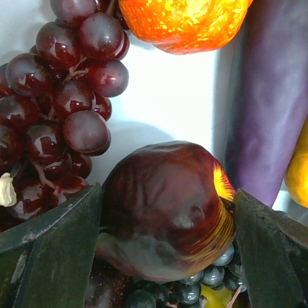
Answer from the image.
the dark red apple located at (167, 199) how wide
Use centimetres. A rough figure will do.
6 cm.
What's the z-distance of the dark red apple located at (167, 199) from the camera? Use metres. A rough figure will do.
0.12 m.
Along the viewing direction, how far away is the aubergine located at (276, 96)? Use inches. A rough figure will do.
6 in.
